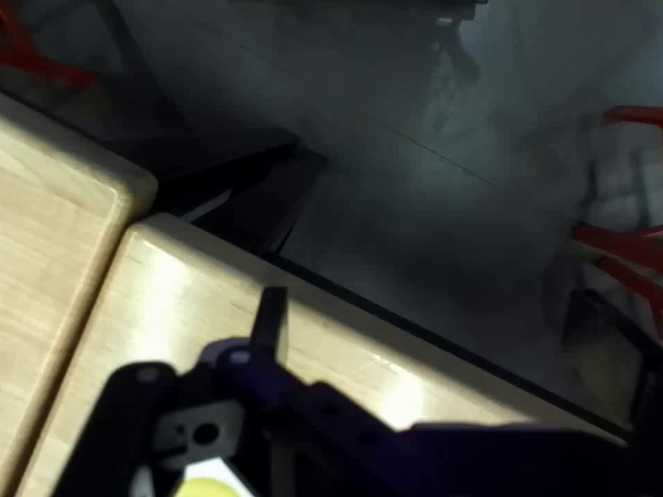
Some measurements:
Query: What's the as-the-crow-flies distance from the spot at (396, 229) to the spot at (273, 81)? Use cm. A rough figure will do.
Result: 45
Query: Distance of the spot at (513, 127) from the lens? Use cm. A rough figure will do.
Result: 115
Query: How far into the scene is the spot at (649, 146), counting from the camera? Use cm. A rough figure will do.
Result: 114
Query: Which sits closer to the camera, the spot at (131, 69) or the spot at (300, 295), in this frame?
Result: spot at (300, 295)
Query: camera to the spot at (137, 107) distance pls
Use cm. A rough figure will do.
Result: 117
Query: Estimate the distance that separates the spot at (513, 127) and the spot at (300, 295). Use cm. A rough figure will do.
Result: 104
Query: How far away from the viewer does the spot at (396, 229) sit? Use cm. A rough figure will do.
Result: 123
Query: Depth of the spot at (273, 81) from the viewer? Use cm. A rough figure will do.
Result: 115
